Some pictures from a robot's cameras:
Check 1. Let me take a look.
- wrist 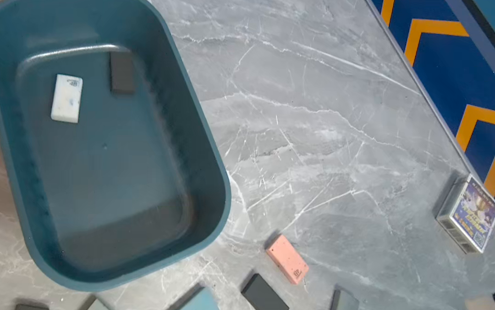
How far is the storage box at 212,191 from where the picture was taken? 278 mm
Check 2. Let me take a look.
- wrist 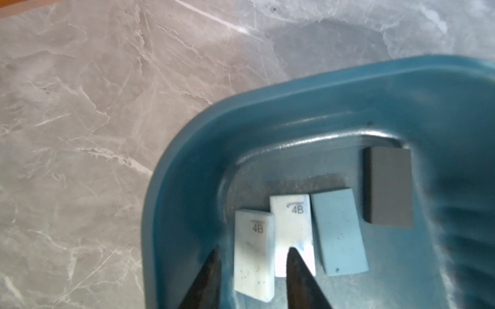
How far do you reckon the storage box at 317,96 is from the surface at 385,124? 68 mm
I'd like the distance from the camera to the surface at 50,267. 156 mm
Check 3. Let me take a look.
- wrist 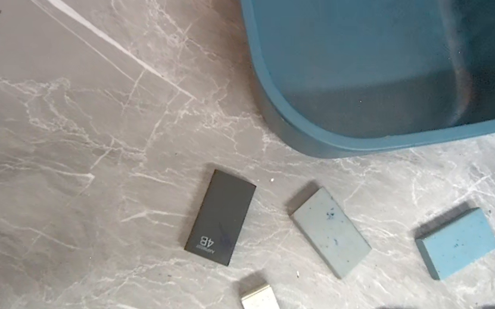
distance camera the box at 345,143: 172 mm
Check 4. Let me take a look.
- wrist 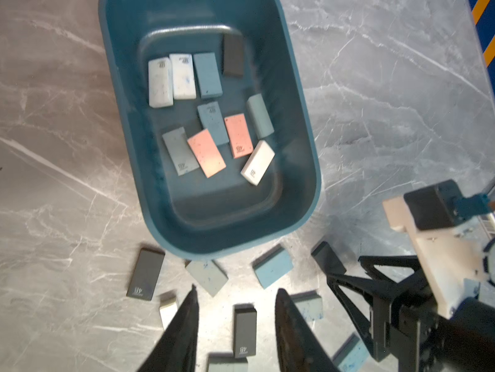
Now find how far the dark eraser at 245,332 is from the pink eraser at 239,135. 208 mm
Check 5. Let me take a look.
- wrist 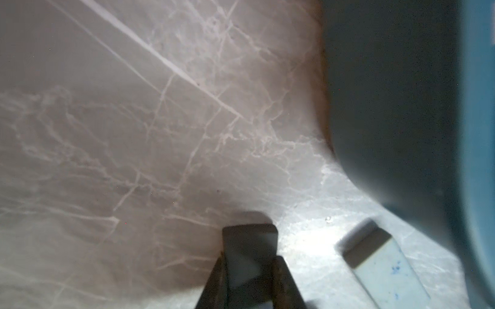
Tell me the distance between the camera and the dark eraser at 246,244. 90 mm
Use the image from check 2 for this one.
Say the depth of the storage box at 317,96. 85 mm
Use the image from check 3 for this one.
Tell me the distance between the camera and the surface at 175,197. 228 mm
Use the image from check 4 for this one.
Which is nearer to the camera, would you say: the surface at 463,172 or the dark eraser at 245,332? The dark eraser at 245,332
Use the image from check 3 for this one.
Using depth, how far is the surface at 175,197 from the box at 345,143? 103 mm
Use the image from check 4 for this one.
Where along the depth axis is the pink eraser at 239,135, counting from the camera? 241 mm
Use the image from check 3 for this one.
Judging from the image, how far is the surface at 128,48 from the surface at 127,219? 94 mm
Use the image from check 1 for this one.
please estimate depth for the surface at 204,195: 289 mm
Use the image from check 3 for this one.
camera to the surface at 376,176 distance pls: 239 mm
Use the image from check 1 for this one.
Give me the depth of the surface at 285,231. 358 mm
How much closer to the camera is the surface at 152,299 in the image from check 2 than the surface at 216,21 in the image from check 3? 176 mm
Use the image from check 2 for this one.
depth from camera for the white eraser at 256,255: 124 mm
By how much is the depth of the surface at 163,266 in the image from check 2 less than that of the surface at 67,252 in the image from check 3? 133 mm
